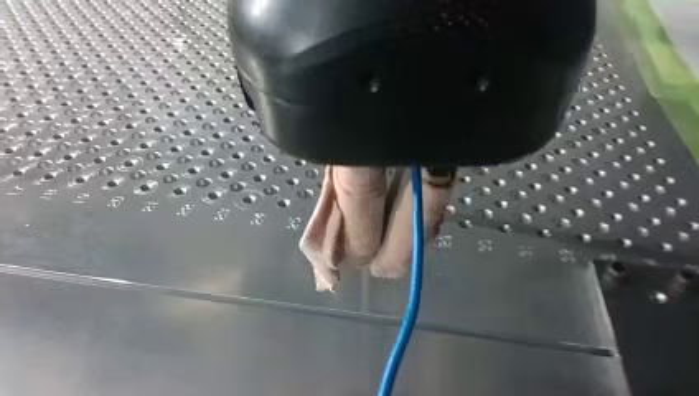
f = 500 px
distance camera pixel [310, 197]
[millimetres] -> 285 millimeters
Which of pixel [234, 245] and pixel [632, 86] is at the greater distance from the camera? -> Pixel [632, 86]
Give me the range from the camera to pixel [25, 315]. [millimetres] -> 217 millimeters
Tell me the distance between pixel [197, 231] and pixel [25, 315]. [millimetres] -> 82 millimeters
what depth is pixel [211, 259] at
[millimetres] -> 244 millimeters
